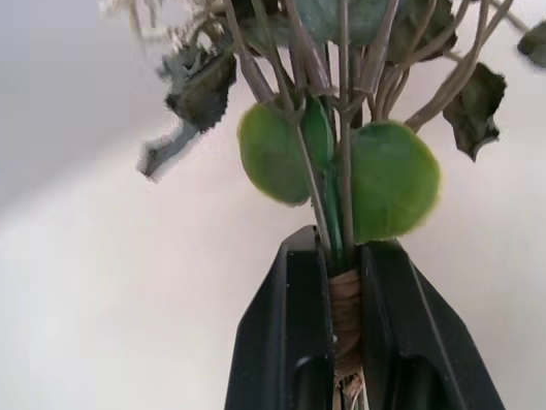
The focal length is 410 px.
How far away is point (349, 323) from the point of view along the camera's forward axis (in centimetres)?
8.0

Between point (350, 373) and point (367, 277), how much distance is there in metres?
0.021

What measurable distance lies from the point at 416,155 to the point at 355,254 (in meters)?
0.024

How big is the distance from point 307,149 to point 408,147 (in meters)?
0.021

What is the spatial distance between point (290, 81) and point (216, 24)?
0.079ft

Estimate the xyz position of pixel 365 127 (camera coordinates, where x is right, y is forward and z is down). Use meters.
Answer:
(0.020, 0.085, -0.016)

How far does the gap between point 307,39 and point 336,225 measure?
3.8cm

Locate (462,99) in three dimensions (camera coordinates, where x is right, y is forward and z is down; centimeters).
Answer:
(4.5, 9.4, -2.5)

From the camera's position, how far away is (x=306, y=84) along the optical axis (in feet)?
0.276

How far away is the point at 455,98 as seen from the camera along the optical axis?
96 mm

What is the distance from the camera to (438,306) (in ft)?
0.219

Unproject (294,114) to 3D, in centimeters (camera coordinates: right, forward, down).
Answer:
(0.5, 8.5, -1.9)

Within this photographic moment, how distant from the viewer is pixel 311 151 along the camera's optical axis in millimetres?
86

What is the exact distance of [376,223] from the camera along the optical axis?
0.273 ft

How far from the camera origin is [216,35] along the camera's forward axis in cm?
9.7

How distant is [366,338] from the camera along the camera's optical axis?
7.4 cm

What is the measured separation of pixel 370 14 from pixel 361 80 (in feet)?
0.040

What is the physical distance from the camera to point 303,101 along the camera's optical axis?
84 millimetres
